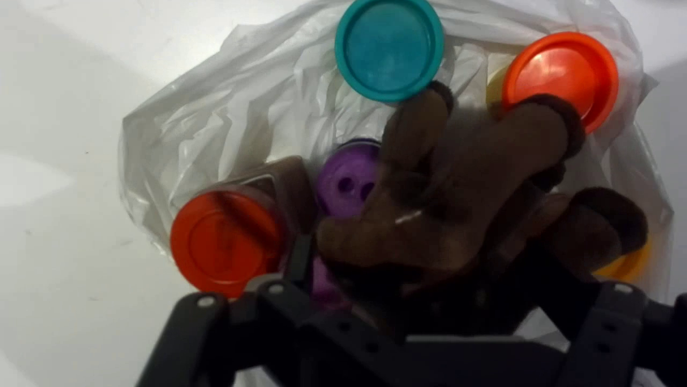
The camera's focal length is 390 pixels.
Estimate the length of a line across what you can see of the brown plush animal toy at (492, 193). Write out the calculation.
True size ≈ 11.0 cm
Endpoints: (345, 291), (583, 134)
Apparent size = sqrt((583 - 345)^2 + (291 - 134)^2) = 285 px
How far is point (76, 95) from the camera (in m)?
0.249
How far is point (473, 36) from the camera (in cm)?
20.4
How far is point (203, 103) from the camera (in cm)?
20.9
